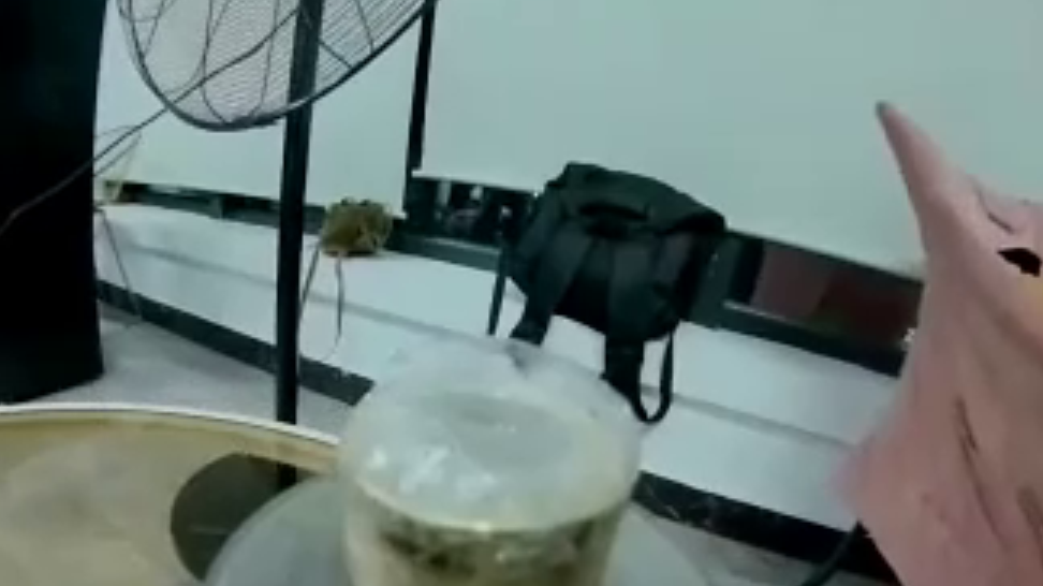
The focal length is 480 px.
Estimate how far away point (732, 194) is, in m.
1.02
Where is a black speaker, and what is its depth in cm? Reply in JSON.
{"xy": [17, 165], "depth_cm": 92.2}
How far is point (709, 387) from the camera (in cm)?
95.4
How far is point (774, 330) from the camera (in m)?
1.12
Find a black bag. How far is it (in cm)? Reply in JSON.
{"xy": [613, 265], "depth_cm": 94.8}
